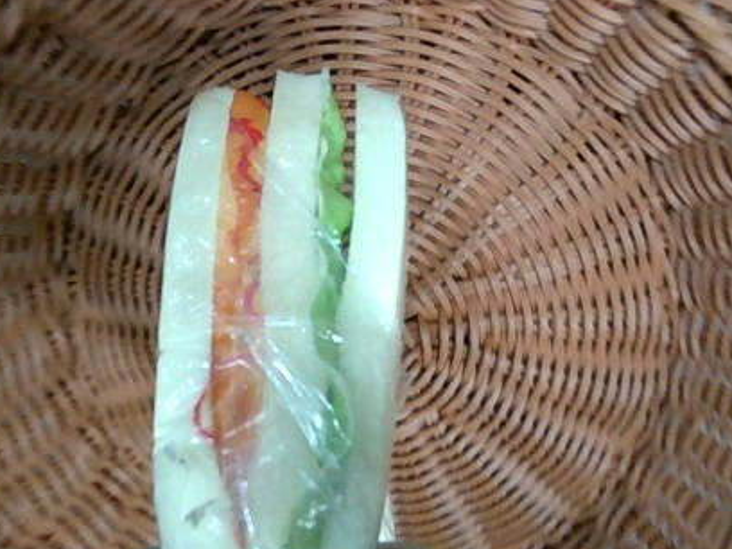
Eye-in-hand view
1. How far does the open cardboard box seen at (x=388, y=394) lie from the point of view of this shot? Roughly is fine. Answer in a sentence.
I can't answer that: there isn't an open cardboard box in the photo.
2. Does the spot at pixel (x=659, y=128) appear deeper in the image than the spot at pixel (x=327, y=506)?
yes
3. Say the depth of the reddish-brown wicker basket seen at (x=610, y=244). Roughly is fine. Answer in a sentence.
In this image, the depth of the reddish-brown wicker basket seen at (x=610, y=244) is roughly 23 cm.
